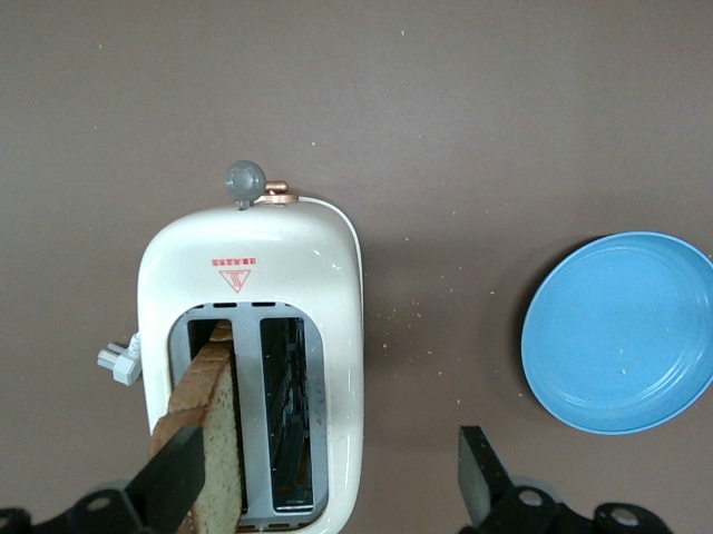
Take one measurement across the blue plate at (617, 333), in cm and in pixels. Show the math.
Actual size ≈ 19.5 cm
Edges: (617, 235), (617, 433)
Apparent size = 433 − 235 = 198 px
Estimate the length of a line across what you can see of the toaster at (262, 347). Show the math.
Actual size ≈ 12.8 cm
Edges: (140, 347), (362, 347)
Apparent size = 362 − 140 = 222 px
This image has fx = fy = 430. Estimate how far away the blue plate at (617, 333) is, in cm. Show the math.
Depth = focal length × actual size ÷ apparent size = 430 × 19.5 ÷ 198 = 42.3 cm
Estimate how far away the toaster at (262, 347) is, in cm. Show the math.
Depth = focal length × actual size ÷ apparent size = 430 × 12.8 ÷ 222 = 24.8 cm
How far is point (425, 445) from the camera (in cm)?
44.1
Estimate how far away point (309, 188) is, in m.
0.388
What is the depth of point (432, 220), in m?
0.397
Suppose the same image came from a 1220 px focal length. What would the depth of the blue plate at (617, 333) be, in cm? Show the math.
Depth = focal length × actual size ÷ apparent size = 1220 × 19.5 ÷ 198 = 120.2 cm
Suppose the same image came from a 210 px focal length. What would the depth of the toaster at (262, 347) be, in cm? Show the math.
Depth = focal length × actual size ÷ apparent size = 210 × 12.8 ÷ 222 = 12.1 cm
